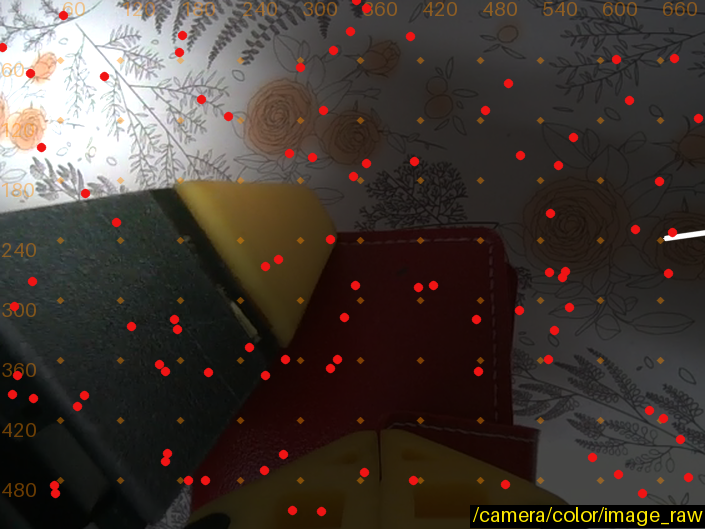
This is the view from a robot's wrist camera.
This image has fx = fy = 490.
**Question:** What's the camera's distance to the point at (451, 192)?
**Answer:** 210 millimeters

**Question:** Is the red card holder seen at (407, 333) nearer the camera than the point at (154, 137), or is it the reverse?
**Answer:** the red card holder seen at (407, 333)

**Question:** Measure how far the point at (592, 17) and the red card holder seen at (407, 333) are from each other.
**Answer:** 175 millimeters

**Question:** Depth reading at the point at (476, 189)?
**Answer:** 207 millimeters

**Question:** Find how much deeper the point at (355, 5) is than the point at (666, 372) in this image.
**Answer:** 63 millimeters

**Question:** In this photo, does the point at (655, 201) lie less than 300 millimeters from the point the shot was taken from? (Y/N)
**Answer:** Y

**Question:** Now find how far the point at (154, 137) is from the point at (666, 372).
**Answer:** 270 millimeters

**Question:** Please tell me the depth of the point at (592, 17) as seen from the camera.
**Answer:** 198 millimeters

